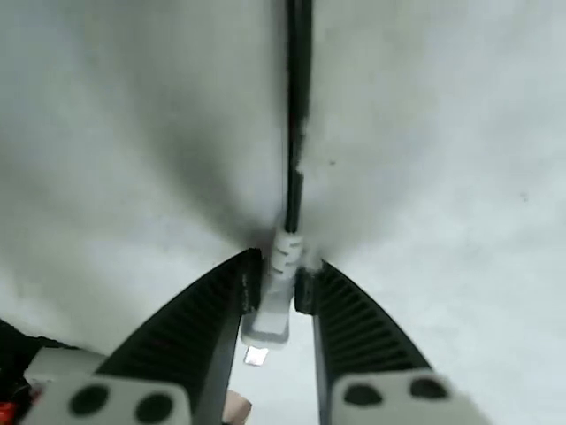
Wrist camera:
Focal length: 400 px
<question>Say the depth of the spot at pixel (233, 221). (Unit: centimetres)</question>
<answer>Around 13.3 cm.</answer>
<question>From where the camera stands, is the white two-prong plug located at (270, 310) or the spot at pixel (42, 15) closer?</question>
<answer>Should be the spot at pixel (42, 15).</answer>
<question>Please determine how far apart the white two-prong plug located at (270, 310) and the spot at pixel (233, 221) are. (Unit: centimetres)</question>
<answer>My estimate is 3.2 cm.</answer>
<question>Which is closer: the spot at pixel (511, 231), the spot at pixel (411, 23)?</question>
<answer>The spot at pixel (411, 23) is nearer.</answer>
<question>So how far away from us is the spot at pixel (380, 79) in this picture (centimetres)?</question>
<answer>Somewhere near 9.3 cm.</answer>
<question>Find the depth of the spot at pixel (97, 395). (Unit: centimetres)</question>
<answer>Somewhere near 7.3 cm.</answer>
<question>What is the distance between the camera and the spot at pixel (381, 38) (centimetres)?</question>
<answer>Estimated at 8.7 cm.</answer>
